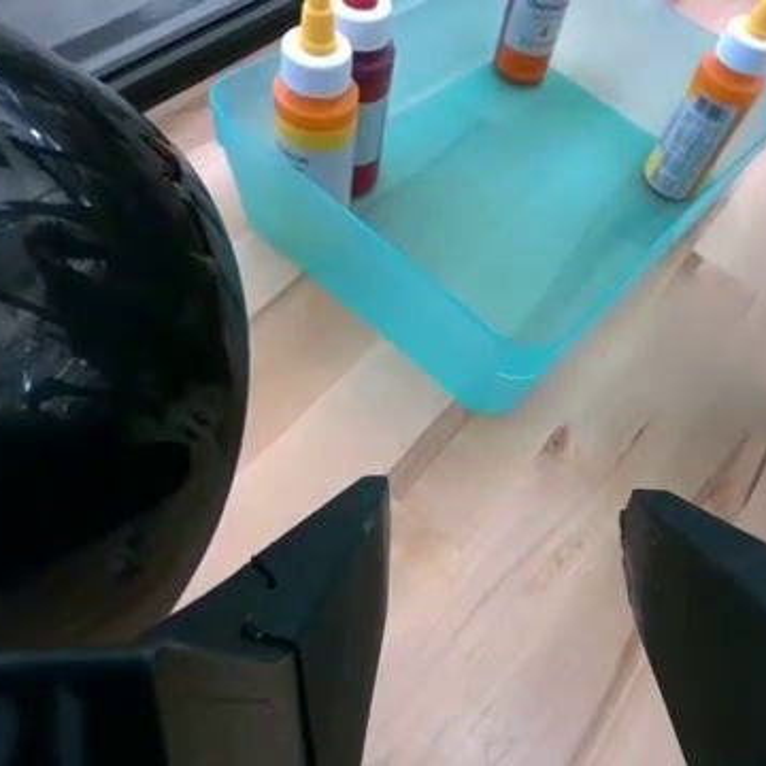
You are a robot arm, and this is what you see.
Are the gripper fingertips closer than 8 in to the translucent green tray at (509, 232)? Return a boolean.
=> False
